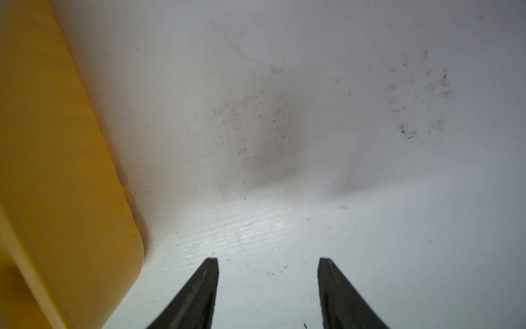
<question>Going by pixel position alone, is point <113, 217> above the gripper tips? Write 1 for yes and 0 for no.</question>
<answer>1.</answer>
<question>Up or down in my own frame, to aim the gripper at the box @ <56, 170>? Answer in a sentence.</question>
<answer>In the gripper's frame, the vertical direction toward the box @ <56, 170> is up.</answer>
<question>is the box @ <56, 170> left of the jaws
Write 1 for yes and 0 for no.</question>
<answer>1</answer>
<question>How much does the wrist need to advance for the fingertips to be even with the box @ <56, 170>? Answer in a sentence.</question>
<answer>The axial distance from the jaws to the box @ <56, 170> is 0.011 metres.</answer>
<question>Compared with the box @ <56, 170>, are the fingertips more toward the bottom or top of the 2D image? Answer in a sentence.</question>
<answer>The fingertips are nearer the bottom of the 2D image than the box @ <56, 170>.</answer>
